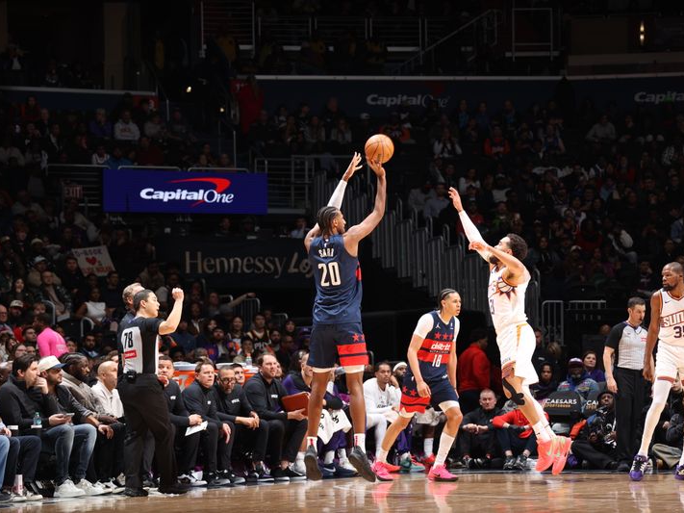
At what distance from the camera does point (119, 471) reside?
41.6 ft

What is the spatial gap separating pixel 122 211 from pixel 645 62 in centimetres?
1387

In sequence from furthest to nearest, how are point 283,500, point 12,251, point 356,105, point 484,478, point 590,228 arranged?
1. point 356,105
2. point 590,228
3. point 12,251
4. point 484,478
5. point 283,500

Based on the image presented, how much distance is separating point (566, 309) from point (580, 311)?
0.85 metres

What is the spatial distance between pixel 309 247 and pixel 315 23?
1900 centimetres

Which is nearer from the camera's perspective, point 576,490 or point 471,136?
point 576,490

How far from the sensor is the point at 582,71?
93.8 feet

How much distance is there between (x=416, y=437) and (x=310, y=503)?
270 inches

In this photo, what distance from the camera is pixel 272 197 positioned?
2401cm

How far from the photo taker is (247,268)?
21291 millimetres

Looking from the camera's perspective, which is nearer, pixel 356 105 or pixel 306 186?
pixel 306 186

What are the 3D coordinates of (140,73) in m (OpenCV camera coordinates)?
(-4.79, -4.36, 27.92)

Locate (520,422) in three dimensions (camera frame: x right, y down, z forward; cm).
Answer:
(235, 217, 1535)

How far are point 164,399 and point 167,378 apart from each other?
1.55 metres

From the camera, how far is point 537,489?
1078 centimetres

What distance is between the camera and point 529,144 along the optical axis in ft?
84.6

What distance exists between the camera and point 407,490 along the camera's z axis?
35.6 ft

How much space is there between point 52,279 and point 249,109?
347 inches

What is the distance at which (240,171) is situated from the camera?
75.7ft

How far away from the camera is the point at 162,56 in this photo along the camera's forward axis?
1093 inches

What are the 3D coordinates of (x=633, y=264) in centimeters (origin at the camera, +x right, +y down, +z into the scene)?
(546, 14, 2188)

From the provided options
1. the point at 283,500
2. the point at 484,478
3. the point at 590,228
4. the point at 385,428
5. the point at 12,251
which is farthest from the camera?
the point at 590,228

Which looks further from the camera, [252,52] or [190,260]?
[252,52]
